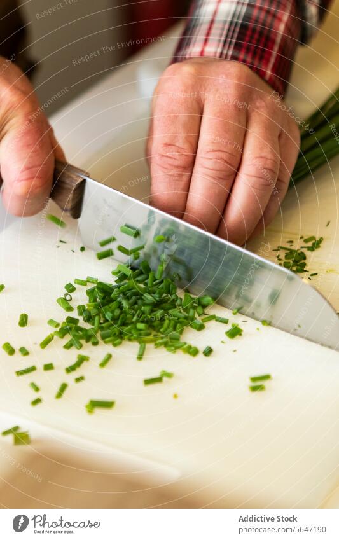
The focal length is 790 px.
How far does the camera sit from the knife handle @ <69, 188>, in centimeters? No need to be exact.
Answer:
about 42 centimeters
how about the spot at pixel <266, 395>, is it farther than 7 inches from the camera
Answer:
yes
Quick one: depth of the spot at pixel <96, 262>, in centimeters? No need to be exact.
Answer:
about 43 centimeters
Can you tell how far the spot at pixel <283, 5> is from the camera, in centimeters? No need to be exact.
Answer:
about 52 centimeters
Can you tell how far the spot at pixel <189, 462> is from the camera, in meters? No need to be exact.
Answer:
about 0.35 meters
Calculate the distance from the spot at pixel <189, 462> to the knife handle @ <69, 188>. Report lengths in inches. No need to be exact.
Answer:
about 6 inches
